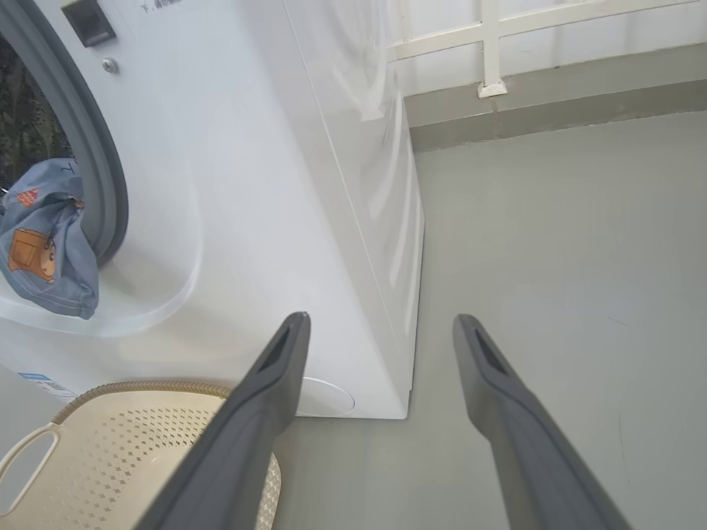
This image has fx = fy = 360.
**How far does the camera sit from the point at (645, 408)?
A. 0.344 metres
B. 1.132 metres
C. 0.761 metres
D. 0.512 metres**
A. 0.344 metres

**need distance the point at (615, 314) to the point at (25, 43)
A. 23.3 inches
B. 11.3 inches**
A. 23.3 inches

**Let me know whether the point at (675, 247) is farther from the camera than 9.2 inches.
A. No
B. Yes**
B. Yes

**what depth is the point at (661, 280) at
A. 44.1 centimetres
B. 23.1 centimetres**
A. 44.1 centimetres

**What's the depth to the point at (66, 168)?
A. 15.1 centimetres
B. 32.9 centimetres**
B. 32.9 centimetres

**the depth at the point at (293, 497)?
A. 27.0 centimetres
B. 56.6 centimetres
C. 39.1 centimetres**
C. 39.1 centimetres

